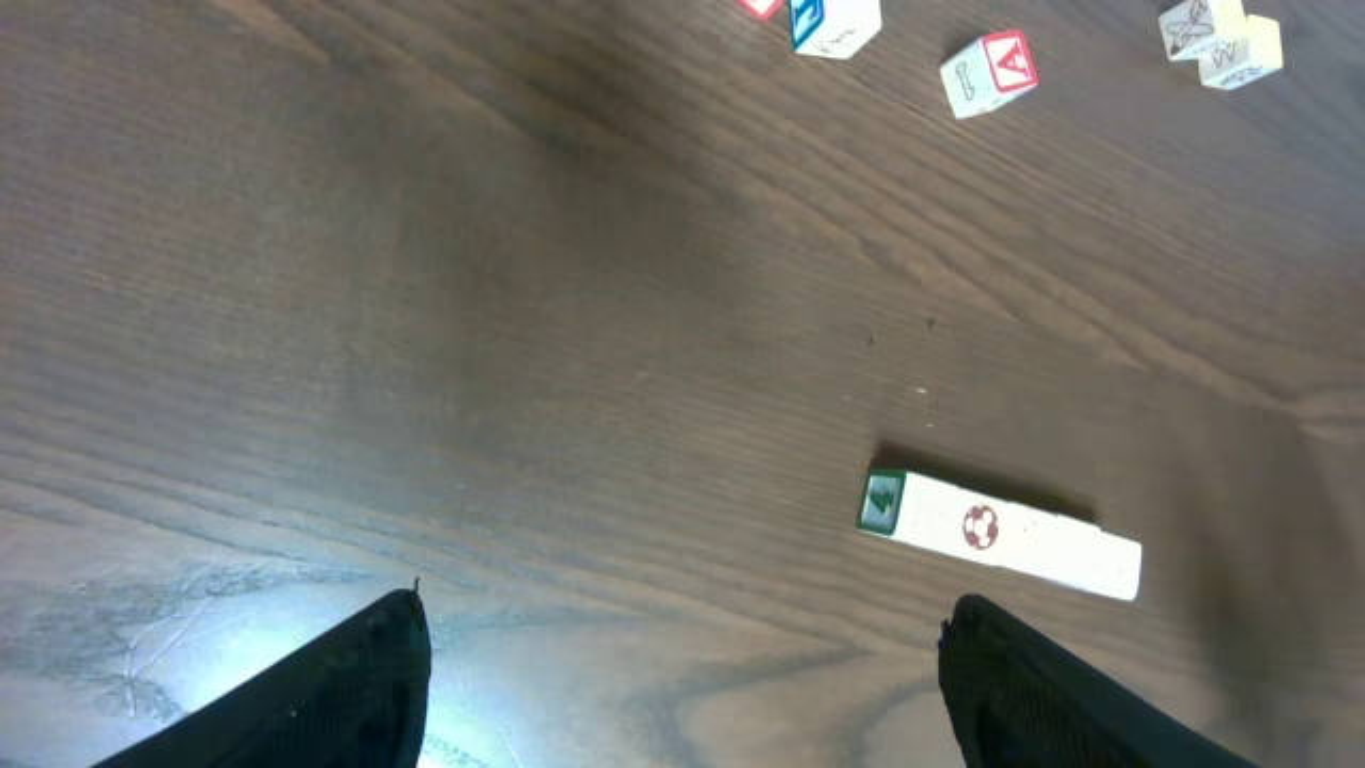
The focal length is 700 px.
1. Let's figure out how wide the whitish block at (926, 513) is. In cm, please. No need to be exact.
3 cm.
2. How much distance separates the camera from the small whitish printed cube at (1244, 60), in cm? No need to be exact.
41 cm.
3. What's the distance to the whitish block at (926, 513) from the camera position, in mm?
302 mm.
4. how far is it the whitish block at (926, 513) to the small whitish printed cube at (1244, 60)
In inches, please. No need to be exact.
14 in.
